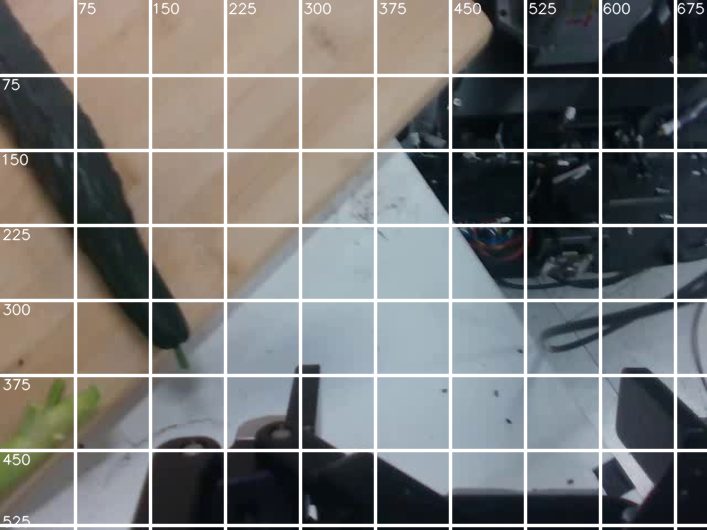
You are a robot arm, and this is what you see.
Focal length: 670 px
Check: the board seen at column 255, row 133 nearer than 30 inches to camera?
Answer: yes
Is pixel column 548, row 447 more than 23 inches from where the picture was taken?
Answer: no
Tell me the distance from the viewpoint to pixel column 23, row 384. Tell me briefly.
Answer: Pixel column 23, row 384 sits about 12.4 inches away.
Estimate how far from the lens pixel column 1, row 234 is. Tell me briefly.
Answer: 13.2 inches, roughly.
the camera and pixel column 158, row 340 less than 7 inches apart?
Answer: no
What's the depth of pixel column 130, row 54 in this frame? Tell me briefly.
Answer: 13.9 inches from the camera.
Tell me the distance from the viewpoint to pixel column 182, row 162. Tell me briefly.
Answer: It's about 13.5 inches away.
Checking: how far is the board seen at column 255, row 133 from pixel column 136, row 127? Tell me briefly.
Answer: It comes to 2.4 inches.
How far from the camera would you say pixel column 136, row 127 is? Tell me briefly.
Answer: 13.6 inches.
